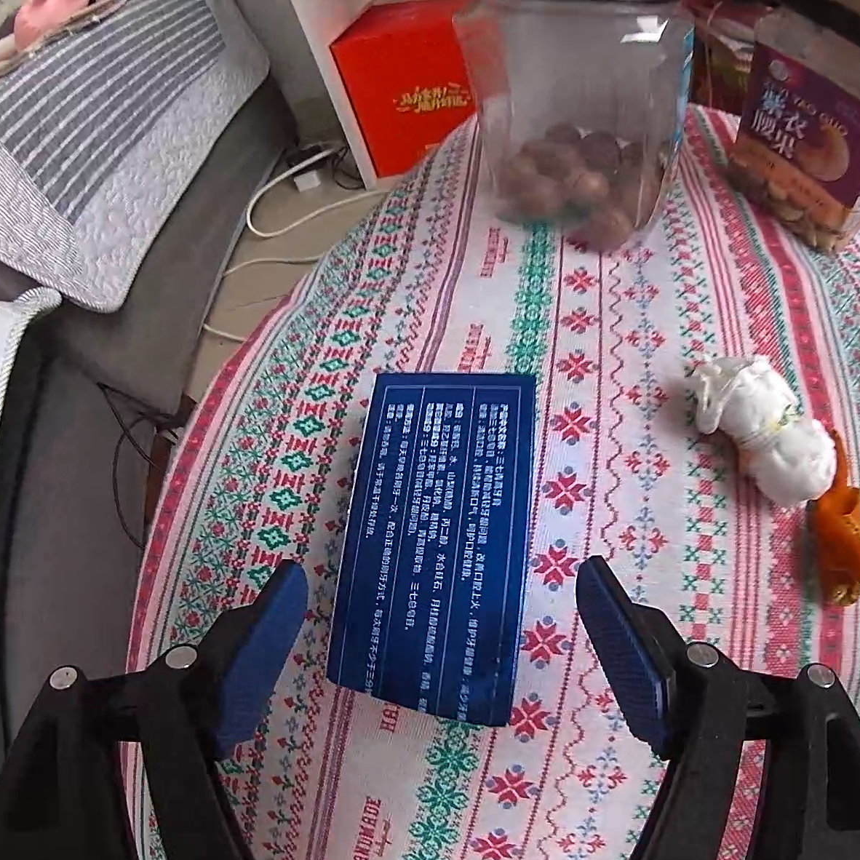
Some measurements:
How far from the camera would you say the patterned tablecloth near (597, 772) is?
123 mm
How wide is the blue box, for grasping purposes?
55 mm
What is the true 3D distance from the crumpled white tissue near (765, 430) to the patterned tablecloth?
137 mm
